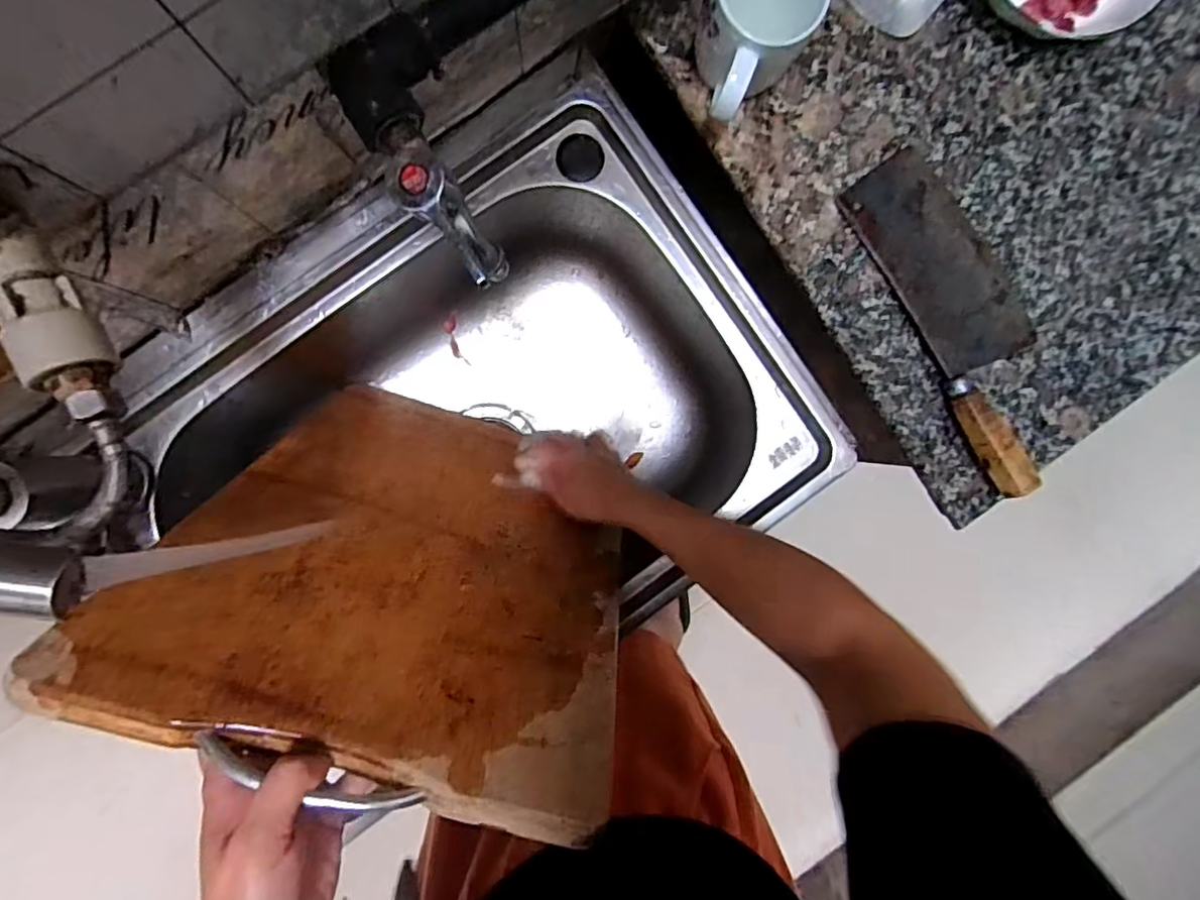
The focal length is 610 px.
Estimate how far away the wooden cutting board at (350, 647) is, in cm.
46.3
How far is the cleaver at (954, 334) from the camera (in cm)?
48.2
